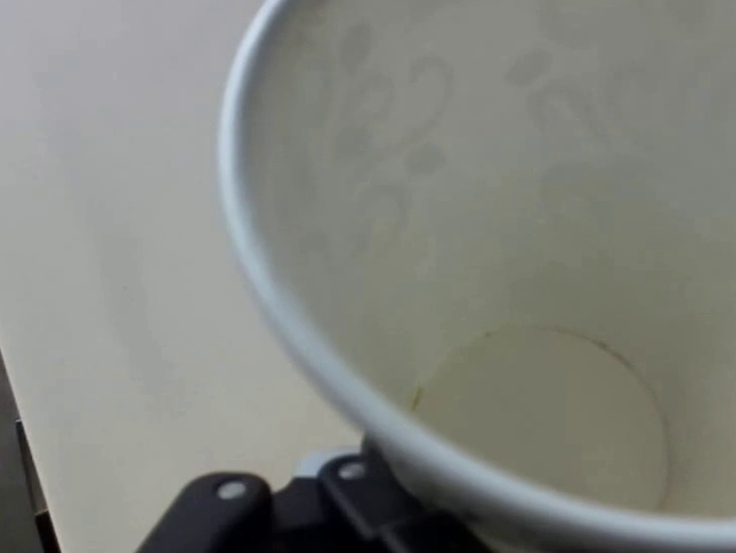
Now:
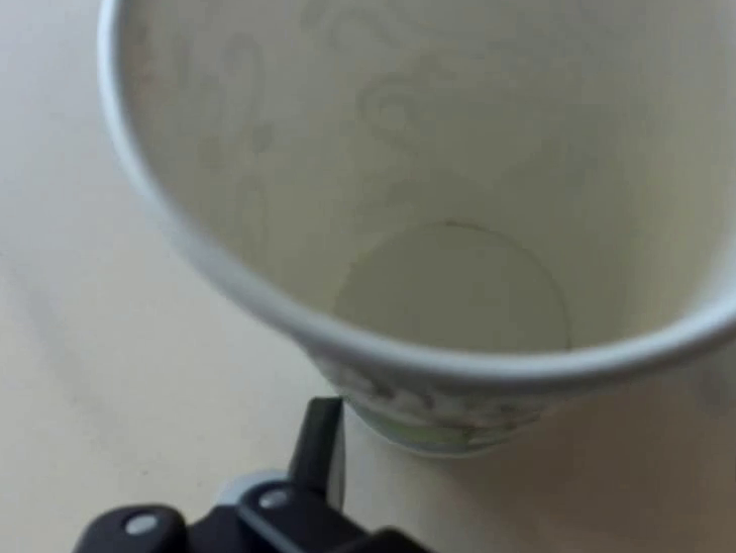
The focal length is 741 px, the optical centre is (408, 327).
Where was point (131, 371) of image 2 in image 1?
hidden
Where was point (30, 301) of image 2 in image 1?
[214, 432]
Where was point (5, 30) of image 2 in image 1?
[214, 174]
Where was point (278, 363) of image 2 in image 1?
hidden
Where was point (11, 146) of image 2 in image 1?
[210, 283]
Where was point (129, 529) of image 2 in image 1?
on the gripper
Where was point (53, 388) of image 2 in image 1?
hidden
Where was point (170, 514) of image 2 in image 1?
on the gripper
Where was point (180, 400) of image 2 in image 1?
hidden
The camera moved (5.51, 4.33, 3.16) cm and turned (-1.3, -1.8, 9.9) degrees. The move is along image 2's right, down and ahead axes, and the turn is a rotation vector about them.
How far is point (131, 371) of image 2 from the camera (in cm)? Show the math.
Match in image 1: hidden, so can't triangulate
Depth ≈ 19.4 cm
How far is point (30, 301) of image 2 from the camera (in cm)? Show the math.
Match in image 1: (214, 432)
Lens distortion: small
Without the rotation = (214, 432) rotated by (1.3, 1.8, -9.9) degrees = (258, 444)
Disparity in x = 258 − 30 = 228 px
Pixels from centre = 258 − 408 = -150 px
Depth = (focal length × move right − pixels from centre × move ahead) ÷ disparity = (741 × 5.51 − (-150) × 3.16) ÷ 228 = (4082.91 − (-474)) ÷ 228 = 4556.91 ÷ 228 = 20.0 cm
